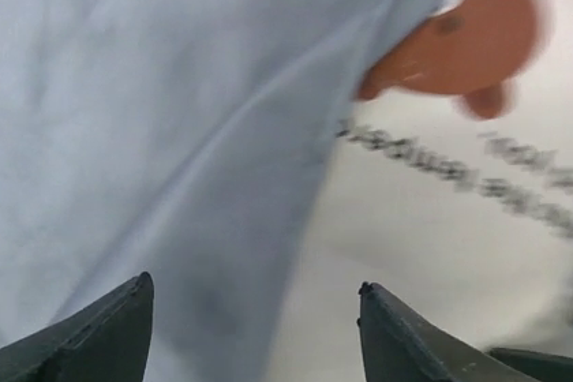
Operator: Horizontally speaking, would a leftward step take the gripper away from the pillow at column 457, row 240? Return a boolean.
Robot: True
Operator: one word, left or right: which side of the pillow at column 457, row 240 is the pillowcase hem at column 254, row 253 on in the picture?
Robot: Left.
